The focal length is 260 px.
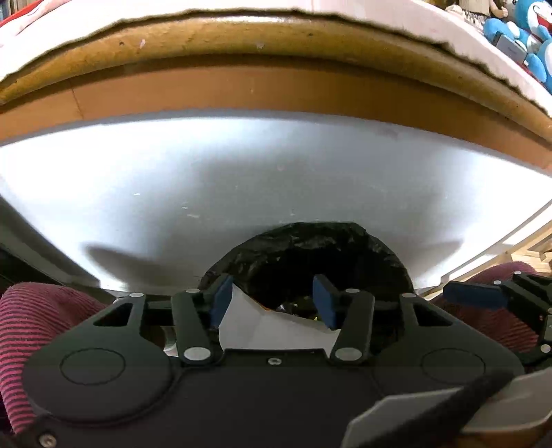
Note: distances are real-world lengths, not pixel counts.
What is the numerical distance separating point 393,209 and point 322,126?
162 mm

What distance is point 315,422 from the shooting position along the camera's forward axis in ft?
0.124

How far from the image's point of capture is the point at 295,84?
131 millimetres

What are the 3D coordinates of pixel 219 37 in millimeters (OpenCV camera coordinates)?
(-24, -82, 94)

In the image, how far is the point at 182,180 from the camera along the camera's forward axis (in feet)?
0.781

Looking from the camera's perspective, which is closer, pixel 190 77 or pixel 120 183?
pixel 190 77

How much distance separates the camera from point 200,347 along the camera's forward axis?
0.201 ft

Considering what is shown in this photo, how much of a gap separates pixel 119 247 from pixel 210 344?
0.384 metres

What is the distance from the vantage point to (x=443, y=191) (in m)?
0.262

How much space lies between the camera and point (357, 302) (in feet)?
0.307

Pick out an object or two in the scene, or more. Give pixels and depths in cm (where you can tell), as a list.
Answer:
- black trash bag [304, 261]: 33.2 cm
- white cardboard scrap [269, 327]
- white panel [241, 179]: 24.2 cm

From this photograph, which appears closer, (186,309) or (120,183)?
(186,309)

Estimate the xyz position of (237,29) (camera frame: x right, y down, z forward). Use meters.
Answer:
(-0.016, -0.083, 0.091)

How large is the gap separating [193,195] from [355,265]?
0.226 meters

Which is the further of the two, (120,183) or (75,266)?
(75,266)

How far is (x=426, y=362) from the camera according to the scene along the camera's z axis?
0.161ft

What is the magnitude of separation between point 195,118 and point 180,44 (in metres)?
0.083

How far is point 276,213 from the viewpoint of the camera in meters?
0.294
